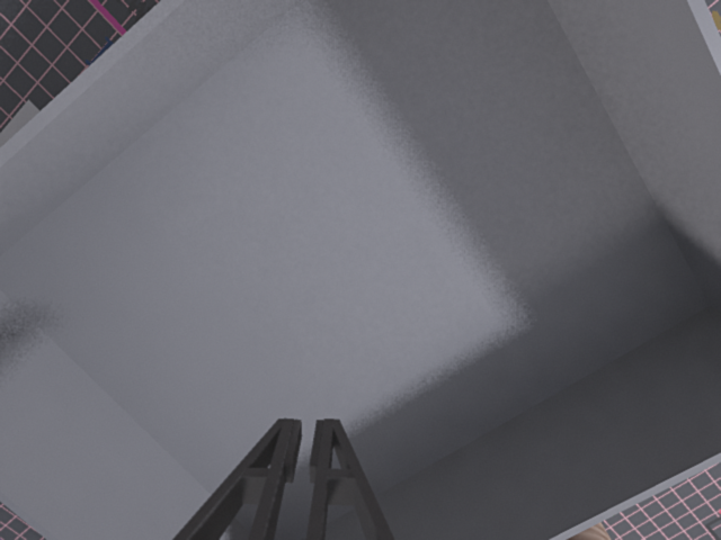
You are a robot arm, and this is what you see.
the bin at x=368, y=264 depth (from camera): 229 mm
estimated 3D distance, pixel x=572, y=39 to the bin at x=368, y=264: 135 mm
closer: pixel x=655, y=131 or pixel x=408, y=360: pixel x=655, y=131
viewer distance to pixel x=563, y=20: 191 mm
